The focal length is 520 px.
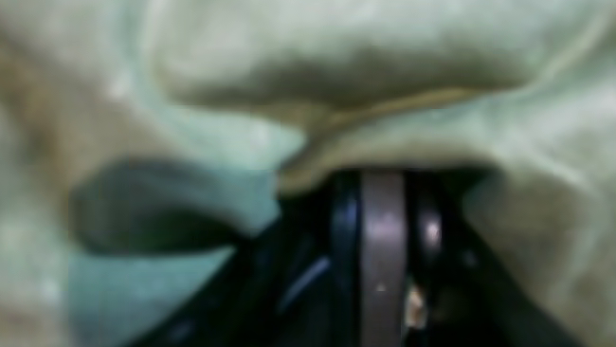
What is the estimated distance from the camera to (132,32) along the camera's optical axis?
0.096 m

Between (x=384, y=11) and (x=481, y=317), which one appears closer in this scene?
(x=481, y=317)

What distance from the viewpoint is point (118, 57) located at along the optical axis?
3.67 inches

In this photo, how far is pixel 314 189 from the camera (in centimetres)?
9.8

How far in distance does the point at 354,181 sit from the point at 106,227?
4.4 centimetres

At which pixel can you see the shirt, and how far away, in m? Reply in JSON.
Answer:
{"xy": [371, 9], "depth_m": 0.100}

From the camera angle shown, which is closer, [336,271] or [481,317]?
[481,317]

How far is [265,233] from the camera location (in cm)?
9.2

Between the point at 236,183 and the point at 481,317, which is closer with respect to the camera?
the point at 481,317

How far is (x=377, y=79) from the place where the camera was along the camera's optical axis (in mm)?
102

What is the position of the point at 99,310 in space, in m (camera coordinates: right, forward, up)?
(-0.035, 0.092, -0.024)

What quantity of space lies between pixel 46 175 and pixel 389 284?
0.062m

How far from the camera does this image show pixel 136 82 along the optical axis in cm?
9.4

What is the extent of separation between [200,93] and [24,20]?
29mm

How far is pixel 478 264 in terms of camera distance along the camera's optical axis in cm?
8.0

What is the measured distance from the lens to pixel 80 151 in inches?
3.67

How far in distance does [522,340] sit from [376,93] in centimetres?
5.7

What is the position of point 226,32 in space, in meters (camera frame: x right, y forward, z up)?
(-0.014, 0.102, 0.026)
